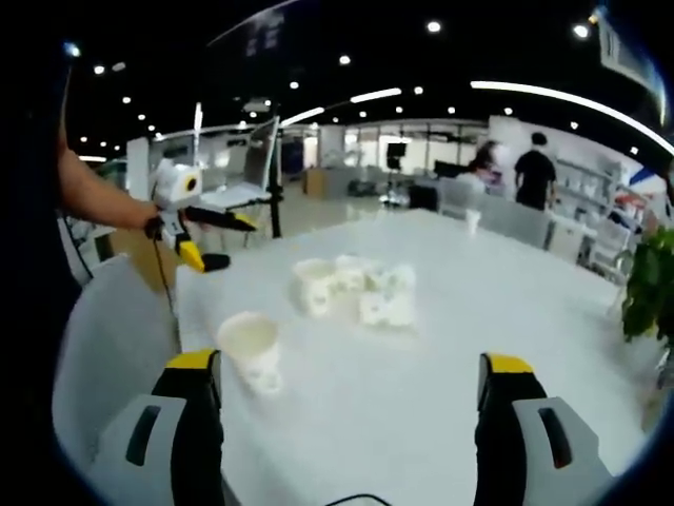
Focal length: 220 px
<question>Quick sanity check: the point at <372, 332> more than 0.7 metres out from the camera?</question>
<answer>nope</answer>
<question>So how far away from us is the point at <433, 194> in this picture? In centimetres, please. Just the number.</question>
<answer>420.5</answer>
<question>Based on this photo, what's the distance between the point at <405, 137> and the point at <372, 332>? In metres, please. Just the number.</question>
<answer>6.096</answer>
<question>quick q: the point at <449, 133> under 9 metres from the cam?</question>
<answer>yep</answer>
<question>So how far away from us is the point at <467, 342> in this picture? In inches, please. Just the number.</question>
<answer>12.4</answer>
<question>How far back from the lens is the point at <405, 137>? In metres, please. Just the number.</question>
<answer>5.244</answer>
